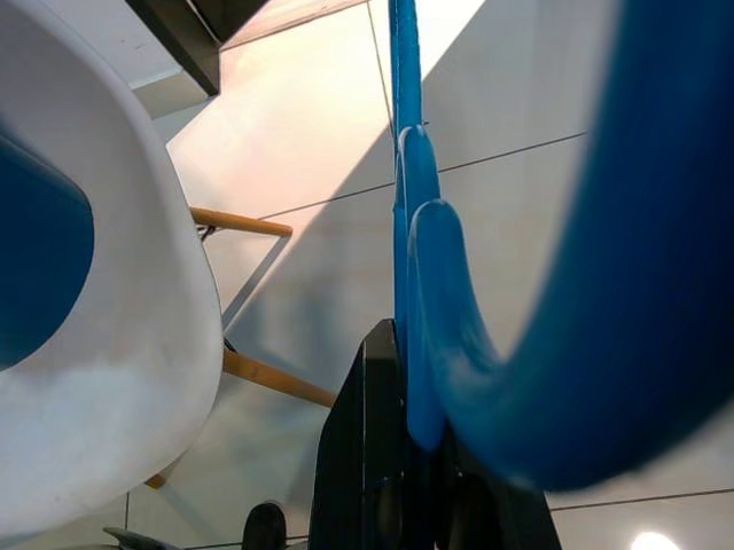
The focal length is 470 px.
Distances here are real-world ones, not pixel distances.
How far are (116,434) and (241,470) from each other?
423 mm

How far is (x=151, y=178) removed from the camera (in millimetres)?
417

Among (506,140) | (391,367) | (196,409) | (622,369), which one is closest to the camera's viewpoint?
(622,369)

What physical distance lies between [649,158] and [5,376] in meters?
0.558

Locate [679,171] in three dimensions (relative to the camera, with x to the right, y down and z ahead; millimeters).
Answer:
(31, -10, 46)

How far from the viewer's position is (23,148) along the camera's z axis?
41.4 cm

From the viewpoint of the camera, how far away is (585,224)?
0.180 feet

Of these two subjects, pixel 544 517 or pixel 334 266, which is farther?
pixel 334 266

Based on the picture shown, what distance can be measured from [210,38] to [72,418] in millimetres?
900

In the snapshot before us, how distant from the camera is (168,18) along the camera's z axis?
864 mm

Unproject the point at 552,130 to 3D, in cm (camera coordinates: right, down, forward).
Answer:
(31.9, -24.1, 79.6)

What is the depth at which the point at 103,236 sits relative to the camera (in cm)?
44.5

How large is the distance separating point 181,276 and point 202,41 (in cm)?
79.1

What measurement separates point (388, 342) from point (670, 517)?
2.133 ft

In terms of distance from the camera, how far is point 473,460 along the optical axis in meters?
0.067

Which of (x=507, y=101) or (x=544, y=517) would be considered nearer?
(x=544, y=517)

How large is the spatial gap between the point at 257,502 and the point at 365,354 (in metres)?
0.760

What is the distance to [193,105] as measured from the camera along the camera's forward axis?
39.36 inches

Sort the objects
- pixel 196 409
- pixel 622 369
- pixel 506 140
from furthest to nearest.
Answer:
pixel 506 140 → pixel 196 409 → pixel 622 369

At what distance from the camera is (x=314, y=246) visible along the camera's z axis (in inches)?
32.79

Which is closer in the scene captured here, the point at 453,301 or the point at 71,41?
the point at 453,301

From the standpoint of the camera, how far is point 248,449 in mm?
759

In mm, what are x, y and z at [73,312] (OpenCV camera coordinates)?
(-282, 41, 440)
